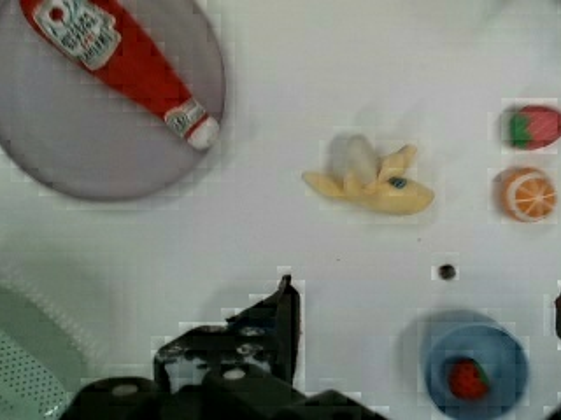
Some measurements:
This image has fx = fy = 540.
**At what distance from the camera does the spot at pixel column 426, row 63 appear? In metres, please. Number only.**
0.577

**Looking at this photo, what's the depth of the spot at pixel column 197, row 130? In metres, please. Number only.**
0.538

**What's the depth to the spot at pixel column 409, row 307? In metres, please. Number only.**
0.557

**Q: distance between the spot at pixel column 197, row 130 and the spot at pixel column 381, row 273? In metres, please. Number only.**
0.236

